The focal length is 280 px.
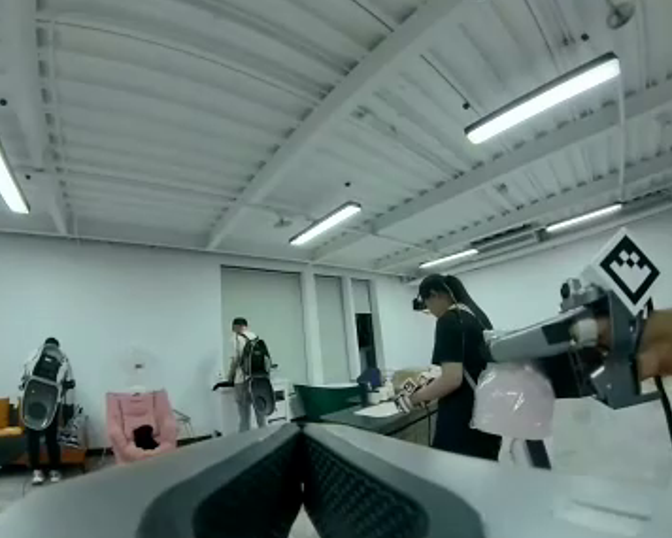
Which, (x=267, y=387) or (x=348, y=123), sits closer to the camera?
(x=348, y=123)

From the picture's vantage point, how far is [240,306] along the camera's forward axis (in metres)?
4.23

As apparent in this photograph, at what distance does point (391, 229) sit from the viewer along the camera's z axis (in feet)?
14.75

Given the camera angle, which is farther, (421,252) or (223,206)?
(421,252)

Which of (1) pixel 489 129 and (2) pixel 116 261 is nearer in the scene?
(1) pixel 489 129

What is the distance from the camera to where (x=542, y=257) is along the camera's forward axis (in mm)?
4940

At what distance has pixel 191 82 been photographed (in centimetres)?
155.1

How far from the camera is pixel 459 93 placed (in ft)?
6.44

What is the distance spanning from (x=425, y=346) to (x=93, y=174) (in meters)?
6.94

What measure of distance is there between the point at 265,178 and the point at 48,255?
296.6 centimetres

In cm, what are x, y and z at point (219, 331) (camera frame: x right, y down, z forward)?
(-167.1, 89.4, 380.7)

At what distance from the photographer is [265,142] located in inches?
89.78

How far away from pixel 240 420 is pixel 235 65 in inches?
140.05

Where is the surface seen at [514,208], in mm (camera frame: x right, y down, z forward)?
(2854, -989, 4194)

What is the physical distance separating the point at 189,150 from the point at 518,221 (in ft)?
15.17

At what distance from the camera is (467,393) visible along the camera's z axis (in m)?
1.16

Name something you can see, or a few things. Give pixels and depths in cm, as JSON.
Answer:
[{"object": "pink container", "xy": [514, 401], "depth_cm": 22.9}]

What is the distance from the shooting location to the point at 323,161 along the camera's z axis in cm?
268.7
